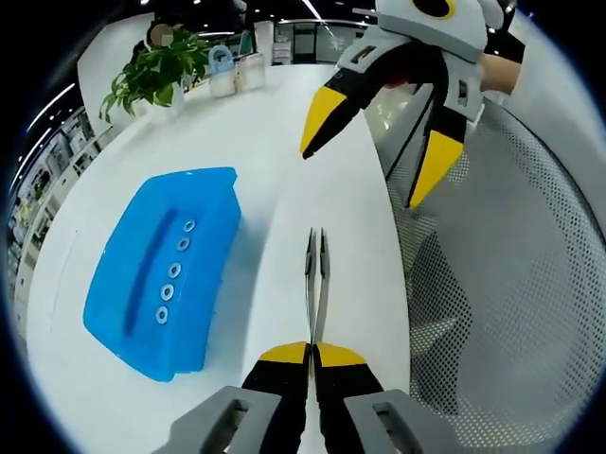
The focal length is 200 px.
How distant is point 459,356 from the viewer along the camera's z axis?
0.366 feet

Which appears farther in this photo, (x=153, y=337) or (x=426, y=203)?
(x=426, y=203)

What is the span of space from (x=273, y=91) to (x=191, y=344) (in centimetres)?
66.6

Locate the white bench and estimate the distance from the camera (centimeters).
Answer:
[276, 170], 23.4 centimeters

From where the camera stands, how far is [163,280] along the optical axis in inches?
5.80

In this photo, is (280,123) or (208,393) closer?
(208,393)

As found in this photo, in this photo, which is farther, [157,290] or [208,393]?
[157,290]

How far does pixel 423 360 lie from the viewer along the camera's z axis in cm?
13.1

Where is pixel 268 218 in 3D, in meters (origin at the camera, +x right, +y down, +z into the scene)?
(-0.045, -0.026, 0.191)

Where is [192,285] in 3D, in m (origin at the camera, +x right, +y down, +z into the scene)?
(-0.078, 0.026, 0.109)

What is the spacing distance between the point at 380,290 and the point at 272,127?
321 millimetres

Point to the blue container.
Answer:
(124,285)

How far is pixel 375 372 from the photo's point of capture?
11.9cm

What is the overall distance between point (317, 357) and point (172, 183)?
0.666 ft

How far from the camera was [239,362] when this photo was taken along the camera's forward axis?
0.120 metres

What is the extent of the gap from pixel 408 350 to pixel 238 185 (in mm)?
242

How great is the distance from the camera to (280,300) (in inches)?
5.83

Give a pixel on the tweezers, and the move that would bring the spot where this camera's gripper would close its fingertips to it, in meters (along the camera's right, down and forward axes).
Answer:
(310, 277), offset (-0.007, -0.032, 0.043)

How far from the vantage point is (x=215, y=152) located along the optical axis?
26.6cm

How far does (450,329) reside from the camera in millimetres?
135
